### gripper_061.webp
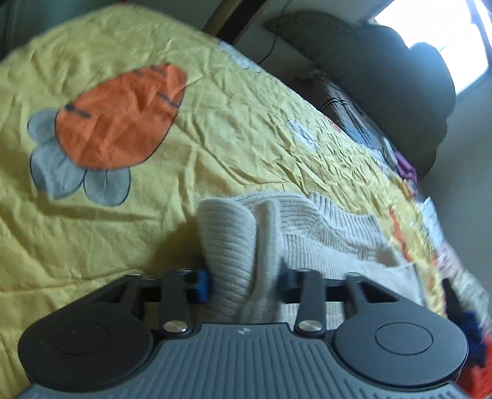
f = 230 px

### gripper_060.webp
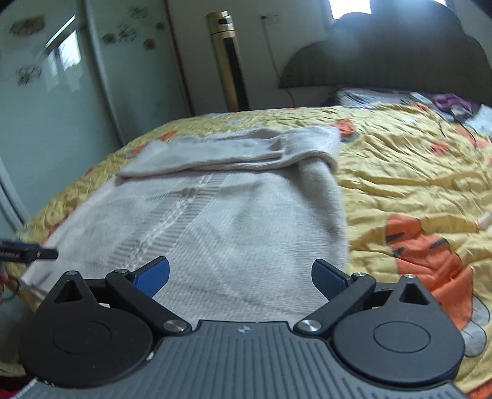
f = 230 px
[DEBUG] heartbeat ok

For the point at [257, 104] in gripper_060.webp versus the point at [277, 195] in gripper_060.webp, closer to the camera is the point at [277, 195] in gripper_060.webp.
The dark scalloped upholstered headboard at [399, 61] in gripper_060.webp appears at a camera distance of 106.5 centimetres.
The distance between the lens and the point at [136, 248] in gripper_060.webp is 26.9 centimetres.
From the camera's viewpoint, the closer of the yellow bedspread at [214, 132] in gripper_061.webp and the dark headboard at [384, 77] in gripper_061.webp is the yellow bedspread.
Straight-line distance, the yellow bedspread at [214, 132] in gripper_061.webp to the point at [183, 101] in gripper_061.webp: 5.1 centimetres.
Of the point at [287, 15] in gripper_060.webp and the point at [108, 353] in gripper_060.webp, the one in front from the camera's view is the point at [108, 353] in gripper_060.webp.
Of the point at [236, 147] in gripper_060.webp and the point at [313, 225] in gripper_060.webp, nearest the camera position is the point at [313, 225] in gripper_060.webp.
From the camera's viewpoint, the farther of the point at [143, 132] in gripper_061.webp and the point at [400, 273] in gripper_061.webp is the point at [400, 273] in gripper_061.webp.
